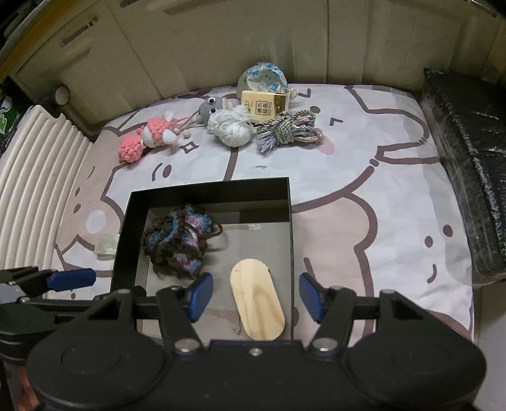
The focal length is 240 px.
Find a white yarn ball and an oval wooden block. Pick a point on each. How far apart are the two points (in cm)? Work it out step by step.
White yarn ball: pixel (231, 126), depth ≈ 32.4 cm
Oval wooden block: pixel (262, 317), depth ≈ 22.3 cm
Difference in the image plane ≈ 23.8 cm
Depth difference = 32.4 - 22.3 = 10.1 cm
Distance = √(difference in the image plane² + depth difference²) = √(23.8² + 10.1²) = 25.9 cm
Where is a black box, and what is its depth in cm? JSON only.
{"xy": [253, 211], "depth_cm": 29.4}
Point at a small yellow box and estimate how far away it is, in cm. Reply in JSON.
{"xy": [262, 104], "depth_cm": 33.4}
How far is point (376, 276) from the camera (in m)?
0.243
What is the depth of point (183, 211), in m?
0.263
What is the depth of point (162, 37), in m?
0.294
